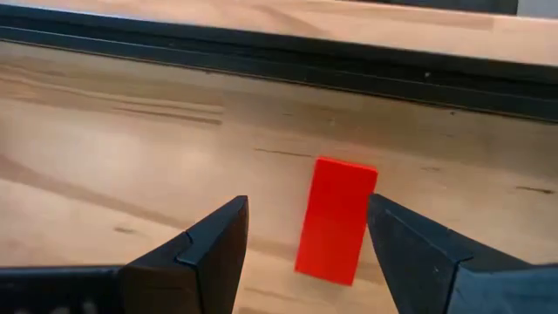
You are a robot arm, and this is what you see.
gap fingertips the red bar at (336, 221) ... 1.5 inches.
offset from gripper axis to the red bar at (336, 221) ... 0.6 inches right, 0.9 inches down.
